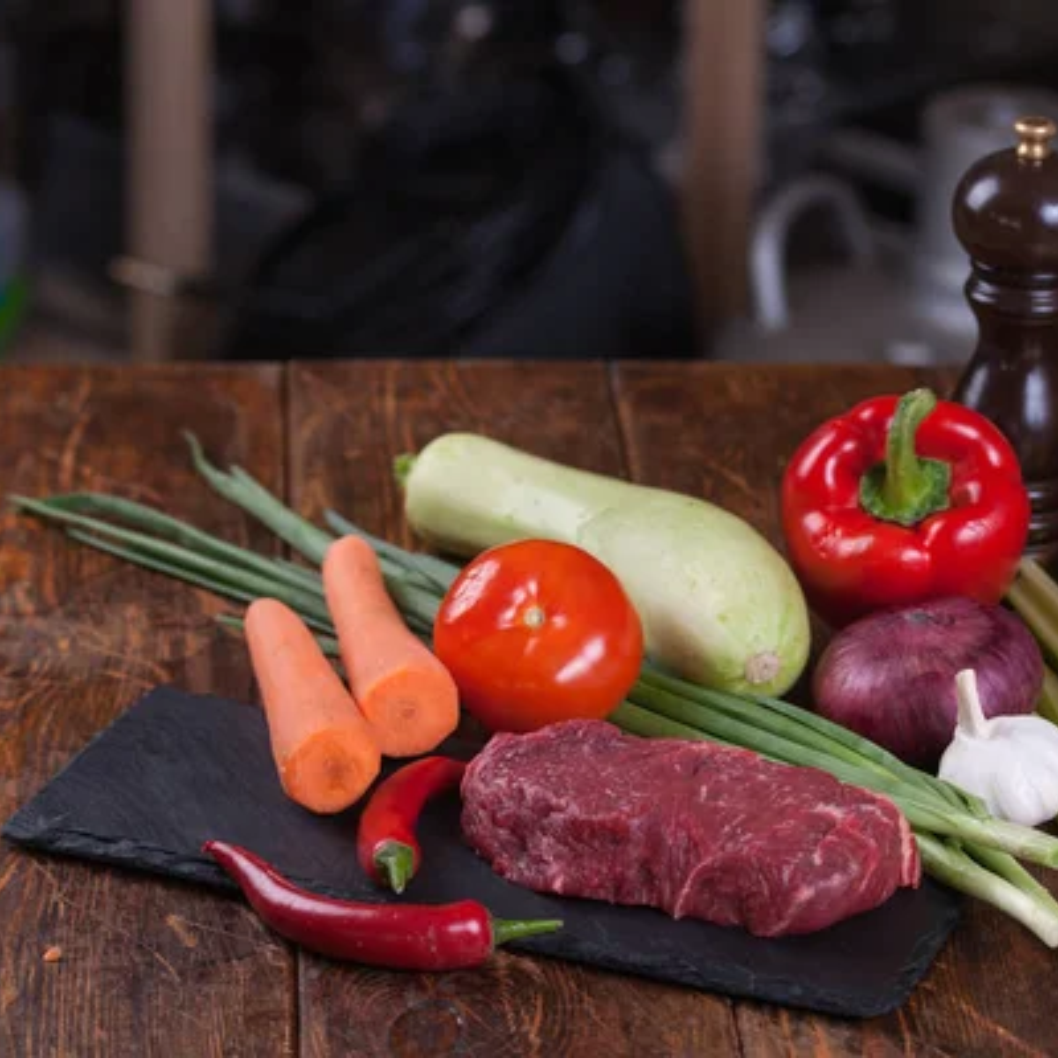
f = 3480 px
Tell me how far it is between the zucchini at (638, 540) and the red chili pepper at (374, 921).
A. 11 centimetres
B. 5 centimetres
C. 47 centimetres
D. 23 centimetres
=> D
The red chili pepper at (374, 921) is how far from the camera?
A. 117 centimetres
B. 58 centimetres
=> A
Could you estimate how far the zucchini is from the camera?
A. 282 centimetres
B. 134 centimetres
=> B
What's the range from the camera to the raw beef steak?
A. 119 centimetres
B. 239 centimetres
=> A
